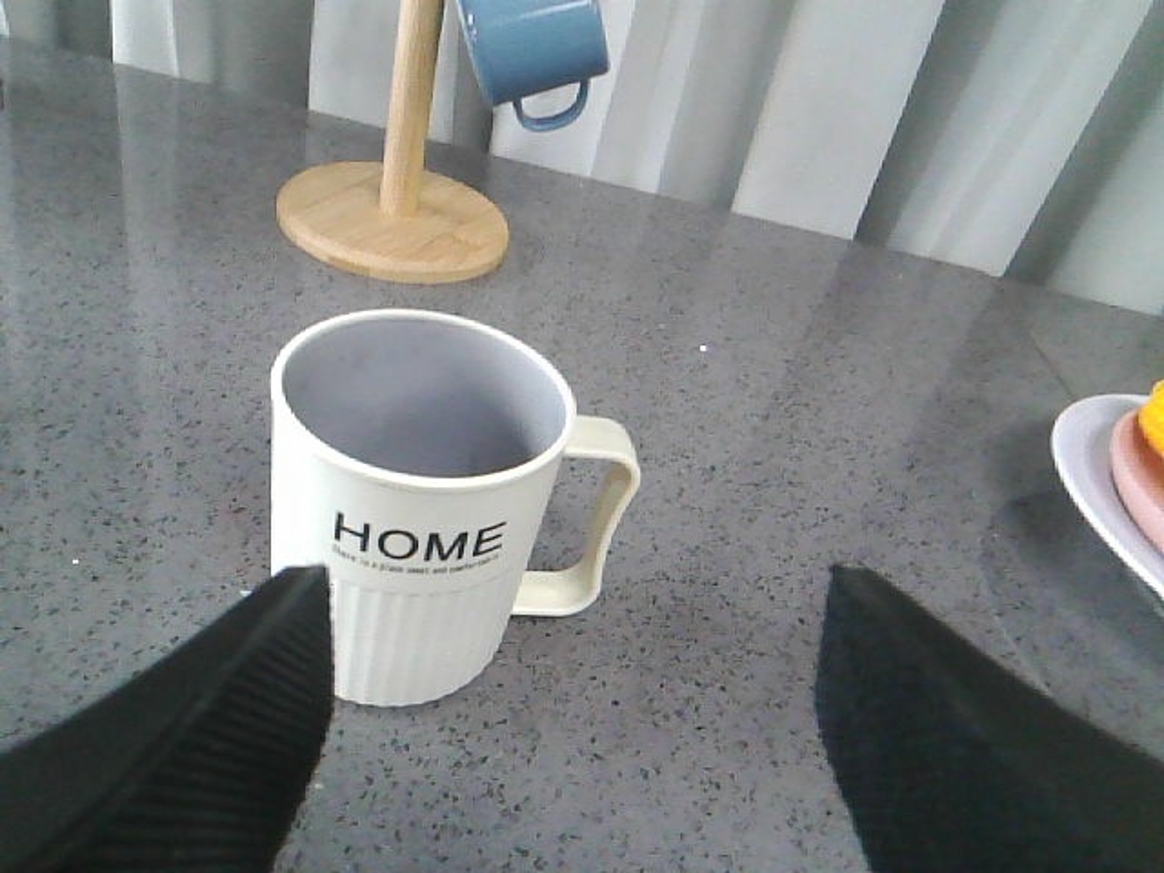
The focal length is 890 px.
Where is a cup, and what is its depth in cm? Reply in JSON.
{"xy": [421, 528], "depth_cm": 22.2}
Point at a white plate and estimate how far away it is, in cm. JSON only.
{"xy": [1101, 473], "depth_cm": 41.6}
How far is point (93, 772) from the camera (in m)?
0.068
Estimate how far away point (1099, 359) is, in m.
0.593
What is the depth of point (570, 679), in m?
0.296
